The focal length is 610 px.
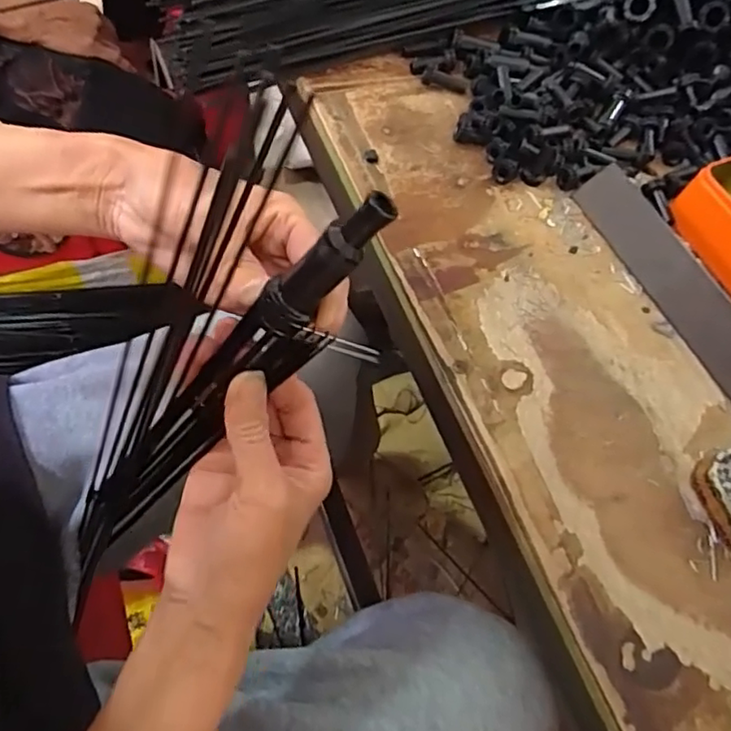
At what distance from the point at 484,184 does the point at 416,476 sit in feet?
2.26

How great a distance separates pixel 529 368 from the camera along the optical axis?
0.41m

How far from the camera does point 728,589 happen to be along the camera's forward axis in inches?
14.45

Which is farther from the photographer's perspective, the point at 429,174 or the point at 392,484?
the point at 392,484

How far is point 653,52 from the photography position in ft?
1.79

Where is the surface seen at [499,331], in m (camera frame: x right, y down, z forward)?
(0.090, -0.024, 0.420)

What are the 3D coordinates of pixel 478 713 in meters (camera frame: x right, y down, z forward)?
(0.062, 0.194, 0.355)

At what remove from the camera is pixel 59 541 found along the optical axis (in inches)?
16.57

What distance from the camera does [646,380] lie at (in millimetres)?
424

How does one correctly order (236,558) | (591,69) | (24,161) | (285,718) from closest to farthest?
(236,558), (24,161), (285,718), (591,69)

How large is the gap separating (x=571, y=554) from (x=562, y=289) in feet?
0.61

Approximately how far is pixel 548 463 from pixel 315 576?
0.70 m

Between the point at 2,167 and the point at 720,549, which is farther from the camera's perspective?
the point at 720,549

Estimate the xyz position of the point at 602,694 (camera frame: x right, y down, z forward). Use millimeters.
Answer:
(121, 169, 331)

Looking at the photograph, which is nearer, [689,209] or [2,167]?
[2,167]

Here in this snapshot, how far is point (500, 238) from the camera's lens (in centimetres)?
45.7

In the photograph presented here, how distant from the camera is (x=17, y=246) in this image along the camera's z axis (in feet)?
3.25

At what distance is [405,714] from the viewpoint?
1.166 feet

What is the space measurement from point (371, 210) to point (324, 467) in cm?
14.7

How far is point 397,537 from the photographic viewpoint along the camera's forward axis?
105.4cm

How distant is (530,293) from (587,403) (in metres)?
0.09

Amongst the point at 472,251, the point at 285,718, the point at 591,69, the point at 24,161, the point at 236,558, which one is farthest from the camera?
the point at 591,69

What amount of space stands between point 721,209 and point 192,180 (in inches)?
15.01
